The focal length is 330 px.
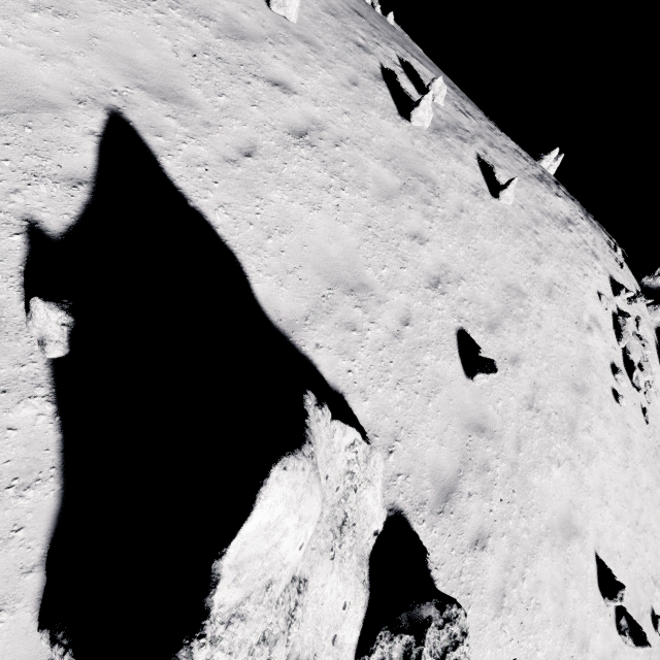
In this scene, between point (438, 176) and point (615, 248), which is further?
point (615, 248)

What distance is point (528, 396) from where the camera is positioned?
835cm

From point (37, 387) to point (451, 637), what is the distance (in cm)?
579

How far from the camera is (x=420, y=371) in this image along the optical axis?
6.34 metres

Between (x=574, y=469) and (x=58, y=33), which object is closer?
(x=58, y=33)

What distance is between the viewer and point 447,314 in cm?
727

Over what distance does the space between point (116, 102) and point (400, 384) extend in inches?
240

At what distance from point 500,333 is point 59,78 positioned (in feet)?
30.9

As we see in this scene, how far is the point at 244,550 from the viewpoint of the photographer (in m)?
1.85

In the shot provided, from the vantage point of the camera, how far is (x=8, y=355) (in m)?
3.24

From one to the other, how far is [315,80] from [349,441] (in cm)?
748

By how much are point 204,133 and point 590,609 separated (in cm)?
1268

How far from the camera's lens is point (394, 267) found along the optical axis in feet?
22.1

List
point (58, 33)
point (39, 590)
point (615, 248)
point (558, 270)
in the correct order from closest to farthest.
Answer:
point (39, 590), point (58, 33), point (558, 270), point (615, 248)

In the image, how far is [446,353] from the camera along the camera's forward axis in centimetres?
690

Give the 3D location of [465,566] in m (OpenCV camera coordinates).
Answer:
(2.35, 4.10, 5.71)

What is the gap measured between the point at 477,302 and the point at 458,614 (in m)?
6.07

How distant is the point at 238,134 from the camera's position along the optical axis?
556cm

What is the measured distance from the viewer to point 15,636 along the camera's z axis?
279 centimetres

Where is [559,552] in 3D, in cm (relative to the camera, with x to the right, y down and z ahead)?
(516, 500, 743)

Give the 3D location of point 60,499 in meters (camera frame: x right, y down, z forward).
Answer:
(-2.59, 1.63, 3.16)

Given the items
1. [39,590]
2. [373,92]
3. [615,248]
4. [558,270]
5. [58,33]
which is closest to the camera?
[39,590]

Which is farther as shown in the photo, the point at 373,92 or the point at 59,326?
the point at 373,92
